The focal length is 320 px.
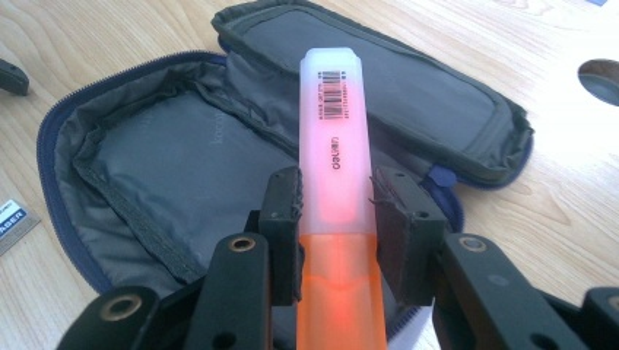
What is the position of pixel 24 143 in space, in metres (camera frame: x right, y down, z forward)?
(-0.198, -0.021, 0.219)

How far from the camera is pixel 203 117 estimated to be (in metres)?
0.215

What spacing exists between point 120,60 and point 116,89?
83 millimetres

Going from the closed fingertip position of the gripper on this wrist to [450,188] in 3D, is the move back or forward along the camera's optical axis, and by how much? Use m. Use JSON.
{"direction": "forward", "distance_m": 0.049}

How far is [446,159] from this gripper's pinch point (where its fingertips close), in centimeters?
7.8

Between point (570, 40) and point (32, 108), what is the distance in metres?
0.425

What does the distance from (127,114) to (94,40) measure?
0.115 meters

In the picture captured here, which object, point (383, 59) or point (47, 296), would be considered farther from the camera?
point (383, 59)

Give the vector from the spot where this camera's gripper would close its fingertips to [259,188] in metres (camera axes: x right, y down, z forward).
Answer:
(-0.038, 0.002, 0.077)

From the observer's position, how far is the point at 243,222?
17.6cm

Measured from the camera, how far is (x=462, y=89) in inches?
7.98

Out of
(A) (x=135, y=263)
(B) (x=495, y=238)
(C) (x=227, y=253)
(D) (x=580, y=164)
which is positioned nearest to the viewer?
(C) (x=227, y=253)

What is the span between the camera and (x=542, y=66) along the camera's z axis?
246mm

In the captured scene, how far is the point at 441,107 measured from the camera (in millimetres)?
185

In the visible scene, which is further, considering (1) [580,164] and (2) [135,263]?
(1) [580,164]

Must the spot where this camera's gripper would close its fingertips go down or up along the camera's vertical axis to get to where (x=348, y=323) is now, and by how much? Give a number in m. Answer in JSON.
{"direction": "down", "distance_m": 0.032}

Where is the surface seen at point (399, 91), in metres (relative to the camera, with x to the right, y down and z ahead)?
(0.054, -0.050, 0.191)

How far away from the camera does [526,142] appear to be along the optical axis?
18.3 centimetres

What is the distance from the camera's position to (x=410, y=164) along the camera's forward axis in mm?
170

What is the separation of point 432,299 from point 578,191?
0.593 ft

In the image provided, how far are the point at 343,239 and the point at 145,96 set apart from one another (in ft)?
0.602

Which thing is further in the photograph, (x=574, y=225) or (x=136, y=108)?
(x=136, y=108)

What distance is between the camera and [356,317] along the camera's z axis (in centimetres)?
8.2

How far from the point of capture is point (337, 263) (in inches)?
3.47

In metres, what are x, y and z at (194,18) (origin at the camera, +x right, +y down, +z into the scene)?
(-0.101, -0.139, 0.280)

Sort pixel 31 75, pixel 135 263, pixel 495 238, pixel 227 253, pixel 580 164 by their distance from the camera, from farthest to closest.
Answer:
pixel 31 75, pixel 580 164, pixel 495 238, pixel 135 263, pixel 227 253

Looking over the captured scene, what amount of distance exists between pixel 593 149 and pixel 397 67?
0.140m
